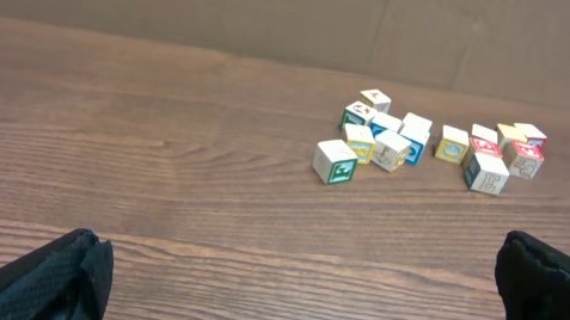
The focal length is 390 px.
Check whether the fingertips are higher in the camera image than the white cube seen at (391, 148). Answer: No.
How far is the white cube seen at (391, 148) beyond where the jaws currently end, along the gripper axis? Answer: 0.278 m.
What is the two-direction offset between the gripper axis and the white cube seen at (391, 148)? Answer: 0.105 m to the right / 0.137 m down.
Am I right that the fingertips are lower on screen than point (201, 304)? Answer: No.
